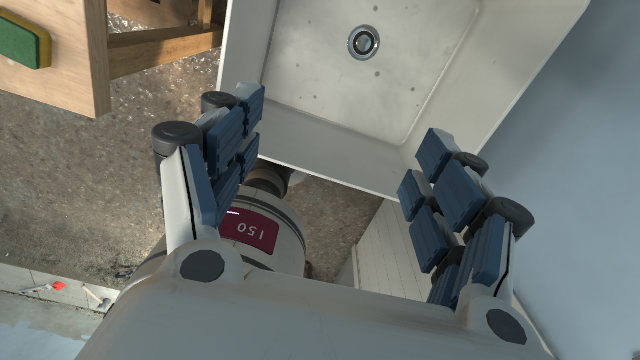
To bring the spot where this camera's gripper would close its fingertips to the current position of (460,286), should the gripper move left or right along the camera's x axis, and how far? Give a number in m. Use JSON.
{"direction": "right", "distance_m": 0.032}

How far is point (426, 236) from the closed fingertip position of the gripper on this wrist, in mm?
61

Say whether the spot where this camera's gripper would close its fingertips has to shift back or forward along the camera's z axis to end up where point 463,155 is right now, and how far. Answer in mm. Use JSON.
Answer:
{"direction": "back", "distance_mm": 24}

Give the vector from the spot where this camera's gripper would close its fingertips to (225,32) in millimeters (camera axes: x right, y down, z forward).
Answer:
(-177, -247, 328)

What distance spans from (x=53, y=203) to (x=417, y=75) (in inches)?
94.09

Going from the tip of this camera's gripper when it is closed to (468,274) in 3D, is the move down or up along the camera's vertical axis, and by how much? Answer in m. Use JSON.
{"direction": "down", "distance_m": 0.041}

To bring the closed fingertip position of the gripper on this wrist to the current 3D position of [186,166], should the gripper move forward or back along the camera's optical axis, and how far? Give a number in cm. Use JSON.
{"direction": "back", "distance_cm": 7.3}

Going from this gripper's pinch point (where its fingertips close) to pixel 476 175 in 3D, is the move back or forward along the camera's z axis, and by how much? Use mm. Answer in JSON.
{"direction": "back", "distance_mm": 35}

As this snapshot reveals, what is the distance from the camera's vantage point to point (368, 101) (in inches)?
32.99

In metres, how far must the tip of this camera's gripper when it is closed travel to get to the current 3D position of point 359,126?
0.762

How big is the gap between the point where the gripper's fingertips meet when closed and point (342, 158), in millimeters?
574

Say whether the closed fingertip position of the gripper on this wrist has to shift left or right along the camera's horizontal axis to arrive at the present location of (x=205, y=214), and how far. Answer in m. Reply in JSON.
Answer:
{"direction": "left", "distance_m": 0.036}

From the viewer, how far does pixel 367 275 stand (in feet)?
5.187

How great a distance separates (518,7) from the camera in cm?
57.1

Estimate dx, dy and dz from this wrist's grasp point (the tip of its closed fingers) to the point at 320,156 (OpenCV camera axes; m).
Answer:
(-0.008, -0.046, 0.540)

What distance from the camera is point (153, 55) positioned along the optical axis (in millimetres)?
737

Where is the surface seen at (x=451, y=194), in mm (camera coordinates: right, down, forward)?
(55, 6, 113)

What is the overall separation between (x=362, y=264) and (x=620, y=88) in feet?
4.548

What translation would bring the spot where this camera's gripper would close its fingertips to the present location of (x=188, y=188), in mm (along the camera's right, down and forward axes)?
(-43, 16, -80)

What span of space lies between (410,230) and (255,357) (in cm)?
11.8
